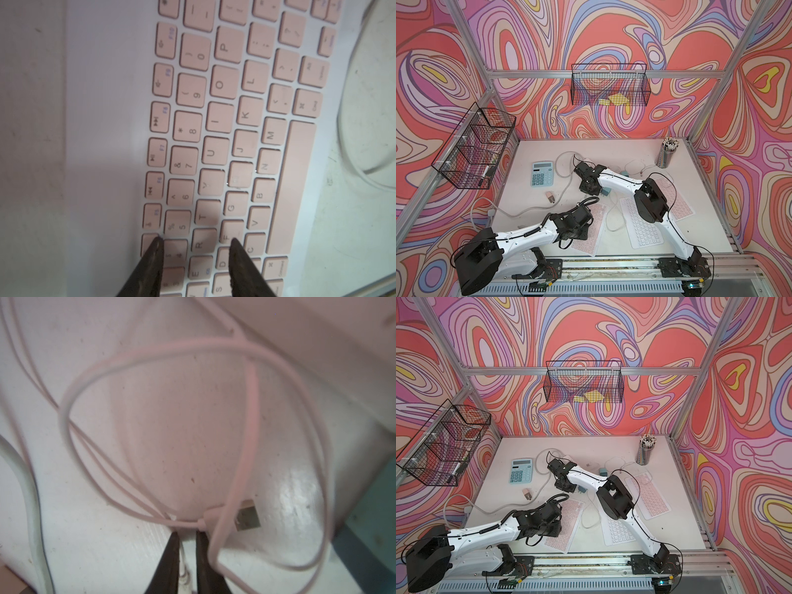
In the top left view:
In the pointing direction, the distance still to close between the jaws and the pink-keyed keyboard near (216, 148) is 20mm.
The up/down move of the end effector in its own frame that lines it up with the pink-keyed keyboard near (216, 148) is 47mm up.
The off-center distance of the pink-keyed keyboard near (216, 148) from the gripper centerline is 12mm right.
